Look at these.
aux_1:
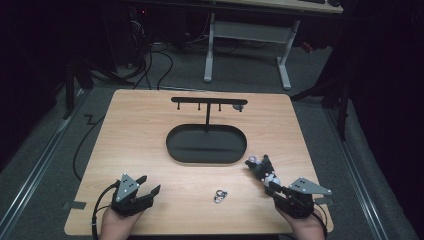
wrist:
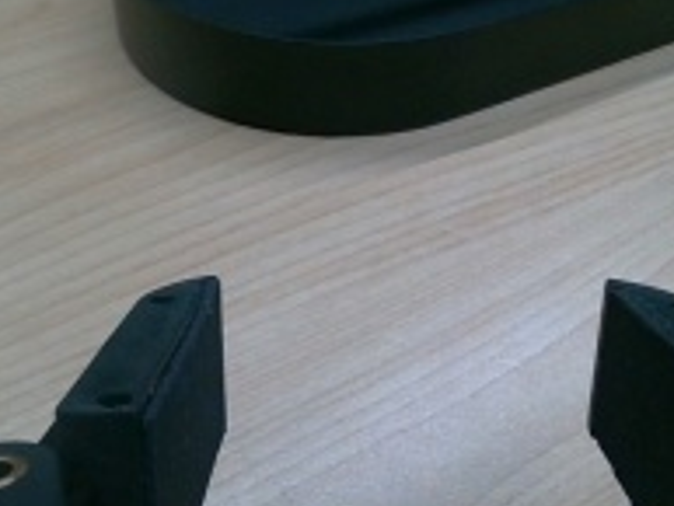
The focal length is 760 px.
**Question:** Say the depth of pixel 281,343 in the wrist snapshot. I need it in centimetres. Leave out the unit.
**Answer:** 17.4

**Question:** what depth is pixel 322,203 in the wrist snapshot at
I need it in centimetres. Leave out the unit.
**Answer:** 20.8

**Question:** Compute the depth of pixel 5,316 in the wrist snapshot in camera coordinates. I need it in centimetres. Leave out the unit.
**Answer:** 17.7

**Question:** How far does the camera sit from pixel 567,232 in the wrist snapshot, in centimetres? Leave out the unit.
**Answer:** 20.3

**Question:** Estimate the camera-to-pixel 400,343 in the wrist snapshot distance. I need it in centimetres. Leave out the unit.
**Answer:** 17.5

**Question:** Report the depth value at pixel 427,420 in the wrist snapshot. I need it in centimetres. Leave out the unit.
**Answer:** 16.1

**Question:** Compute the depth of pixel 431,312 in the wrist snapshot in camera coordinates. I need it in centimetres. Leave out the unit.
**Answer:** 18.2

